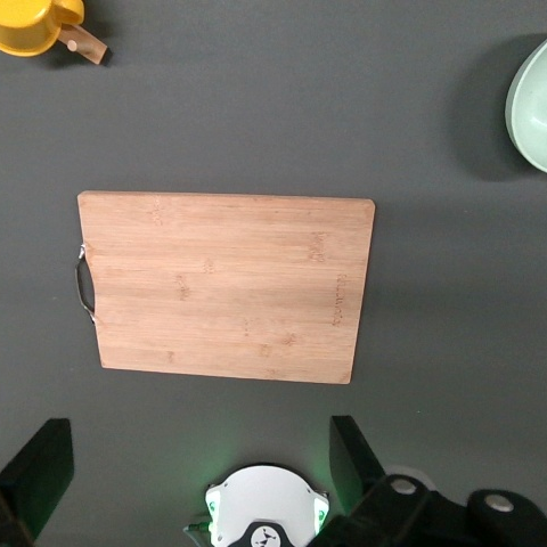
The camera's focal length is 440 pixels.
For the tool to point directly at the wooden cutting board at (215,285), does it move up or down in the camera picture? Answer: Up
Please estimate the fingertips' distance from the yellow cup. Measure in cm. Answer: Around 36.7 cm
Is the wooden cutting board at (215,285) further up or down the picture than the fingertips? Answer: Up
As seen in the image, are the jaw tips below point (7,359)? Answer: Yes
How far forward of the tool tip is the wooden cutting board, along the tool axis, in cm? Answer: Around 36.7 cm
